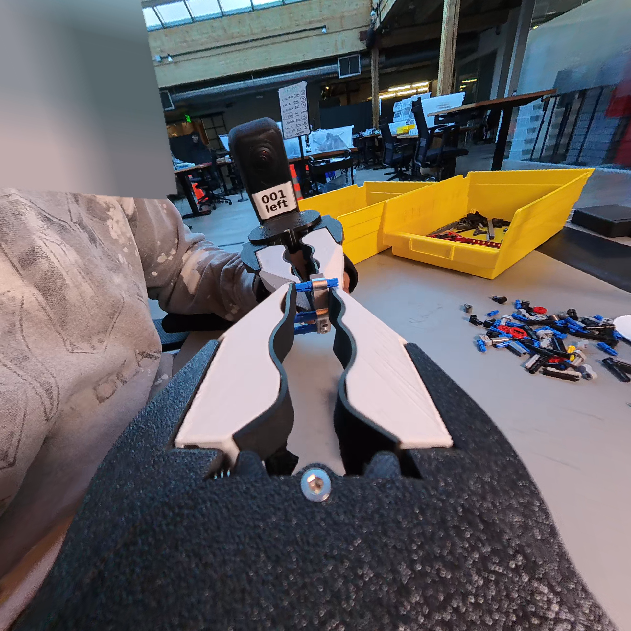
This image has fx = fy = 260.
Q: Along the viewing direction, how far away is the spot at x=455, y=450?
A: I'd say 6.2 cm.
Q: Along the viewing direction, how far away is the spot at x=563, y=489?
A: I'd say 17.1 cm.
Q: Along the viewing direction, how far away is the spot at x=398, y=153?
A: I'd say 418.8 cm.
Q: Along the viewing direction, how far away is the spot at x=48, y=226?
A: I'd say 19.7 cm.
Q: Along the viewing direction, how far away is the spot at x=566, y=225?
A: I'd say 51.9 cm.
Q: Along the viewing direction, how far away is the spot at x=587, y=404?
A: I'd say 21.5 cm.
